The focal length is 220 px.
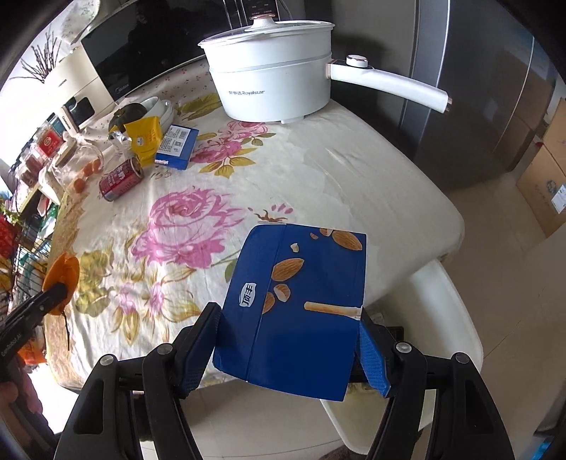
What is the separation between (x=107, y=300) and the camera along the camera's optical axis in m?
0.235

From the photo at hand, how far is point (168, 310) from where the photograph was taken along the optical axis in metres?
0.215

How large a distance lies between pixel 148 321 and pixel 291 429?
0.417m

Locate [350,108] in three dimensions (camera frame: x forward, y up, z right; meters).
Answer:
(0.527, 0.418, 0.194)

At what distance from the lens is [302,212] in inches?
9.77

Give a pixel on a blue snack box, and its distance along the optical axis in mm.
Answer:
(297, 308), 102 mm

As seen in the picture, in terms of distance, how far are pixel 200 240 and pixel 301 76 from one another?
28.2cm

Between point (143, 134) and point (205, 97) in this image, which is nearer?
point (143, 134)

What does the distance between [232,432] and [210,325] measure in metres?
0.523

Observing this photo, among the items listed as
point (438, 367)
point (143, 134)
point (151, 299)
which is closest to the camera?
point (438, 367)

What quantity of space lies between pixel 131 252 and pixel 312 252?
28.5 centimetres

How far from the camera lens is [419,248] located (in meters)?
0.209

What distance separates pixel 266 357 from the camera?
0.091 m

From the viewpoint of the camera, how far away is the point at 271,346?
9.4 centimetres

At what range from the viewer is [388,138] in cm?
43.3

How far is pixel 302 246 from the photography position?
11.8cm

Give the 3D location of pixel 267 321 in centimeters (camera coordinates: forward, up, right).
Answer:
(10.1, -3.5, -0.8)

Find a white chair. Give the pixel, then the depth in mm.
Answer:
[449, 304], 234 mm

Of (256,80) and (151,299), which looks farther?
(256,80)
